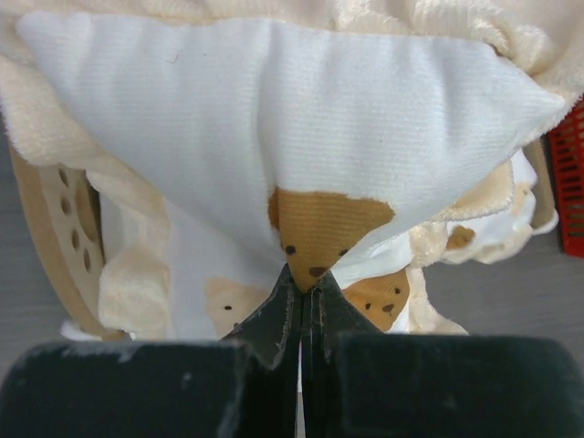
Distance of the spot at pixel (x=272, y=85) relative to the spot at pixel (x=430, y=79)?
a. 1.4 in
b. 1.0 in
a

Distance of the spot at pixel (x=28, y=344) relative to the spot at pixel (x=256, y=151)?
a. 33.0 in
b. 19.4 in
c. 56.1 in
d. 95.3 in
b

Distance of the spot at pixel (x=271, y=315) relative to the spot at pixel (x=51, y=400)?
a. 2.5 in
b. 1.2 in
c. 0.6 in
d. 5.1 in
a

What is the distance between the camera and the spot at pixel (x=377, y=46)?
a. 3.6 in
b. 9.7 in
c. 5.9 in
a

